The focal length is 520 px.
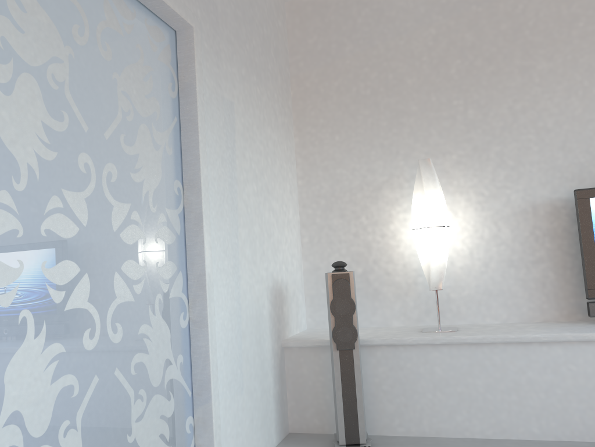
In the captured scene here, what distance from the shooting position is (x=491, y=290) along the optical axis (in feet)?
12.8

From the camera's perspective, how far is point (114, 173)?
7.13 feet

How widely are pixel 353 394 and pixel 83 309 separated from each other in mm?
1895

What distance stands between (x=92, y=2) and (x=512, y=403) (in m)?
3.21

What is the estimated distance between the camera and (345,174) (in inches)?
169

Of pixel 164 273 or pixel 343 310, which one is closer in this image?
pixel 164 273

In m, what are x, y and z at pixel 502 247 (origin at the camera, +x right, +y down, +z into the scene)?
(1.54, 0.18, 3.88)

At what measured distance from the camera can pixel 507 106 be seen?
3941 mm

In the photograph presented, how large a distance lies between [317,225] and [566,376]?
2098 millimetres

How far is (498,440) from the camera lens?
3225mm

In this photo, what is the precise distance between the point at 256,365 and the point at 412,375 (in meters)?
1.05

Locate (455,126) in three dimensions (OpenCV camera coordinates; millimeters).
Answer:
(1243, -764, 4046)

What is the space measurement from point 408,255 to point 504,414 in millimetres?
1331

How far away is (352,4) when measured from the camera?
4366 millimetres

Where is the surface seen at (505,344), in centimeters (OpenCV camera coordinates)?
(133, 77, 328)

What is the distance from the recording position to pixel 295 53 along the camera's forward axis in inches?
177

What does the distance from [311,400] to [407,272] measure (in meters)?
1.23

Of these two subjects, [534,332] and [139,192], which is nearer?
[139,192]

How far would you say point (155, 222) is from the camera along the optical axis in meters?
2.43

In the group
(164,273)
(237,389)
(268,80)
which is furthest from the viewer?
(268,80)

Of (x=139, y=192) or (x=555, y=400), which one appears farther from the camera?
(x=555, y=400)

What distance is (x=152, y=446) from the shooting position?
7.39 ft

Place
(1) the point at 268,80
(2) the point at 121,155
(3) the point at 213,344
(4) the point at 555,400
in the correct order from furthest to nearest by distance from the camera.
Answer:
(1) the point at 268,80 > (4) the point at 555,400 > (3) the point at 213,344 > (2) the point at 121,155
